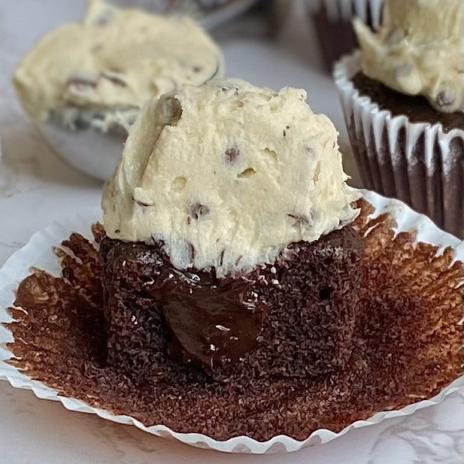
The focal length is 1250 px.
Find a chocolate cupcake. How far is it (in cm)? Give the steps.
Position in the image: (229, 238)
Opposite edges: (227, 80), (241, 384)
Span in the image = sqrt((241 - 227)**2 + (384 - 80)**2) = 304 px
Physical span ~ 6.7 cm
Distance from the camera = focal length * physical span / span in the image = 1250 * 6.7 / 304 = 27.5 cm
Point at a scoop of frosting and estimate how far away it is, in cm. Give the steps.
Position in the image: (227, 177)
Opposite edges: (105, 188), (340, 165)
Span in the image = sqrt((340 - 105)**2 + (188 - 165)**2) = 236 px
Physical span ~ 5.1 cm
Distance from the camera = focal length * physical span / span in the image = 1250 * 5.1 / 236 = 27.0 cm
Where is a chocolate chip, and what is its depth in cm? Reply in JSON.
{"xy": [82, 82], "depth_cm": 37.2}
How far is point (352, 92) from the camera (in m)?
0.364
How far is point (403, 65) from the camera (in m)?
0.348
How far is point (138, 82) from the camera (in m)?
0.373
